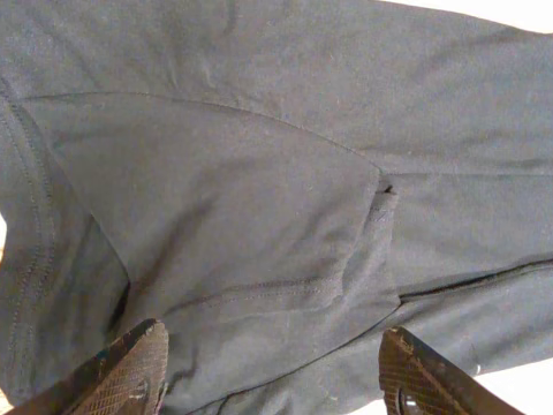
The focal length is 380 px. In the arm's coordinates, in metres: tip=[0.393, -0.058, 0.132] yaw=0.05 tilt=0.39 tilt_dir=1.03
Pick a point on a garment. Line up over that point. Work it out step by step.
Garment: pixel (296, 174)
Spot straight below the gripper: (224, 232)
Offset right in the picture ≈ 0.045 m
Offset up in the picture ≈ 0.036 m
Picture right, in the arm's axes = (cos(yaw), sin(yaw)) = (cos(0.05), sin(0.05)) = (0.999, 0.050)
Picture up, in the arm's axes = (-sin(yaw), cos(yaw)) = (-0.050, 0.999)
Move = offset right × picture right + offset up × picture up = 0.045 × (0.999, 0.050) + 0.036 × (-0.050, 0.999) = (0.043, 0.038) m
Target = tip + move = (0.393, -0.058) + (0.043, 0.038) = (0.436, -0.020) m
Distance to move = √(0.043² + 0.038²) = 0.057 m
Lined up to begin with (within 0.02 m)? 0.057 ≥ 0.02, so no
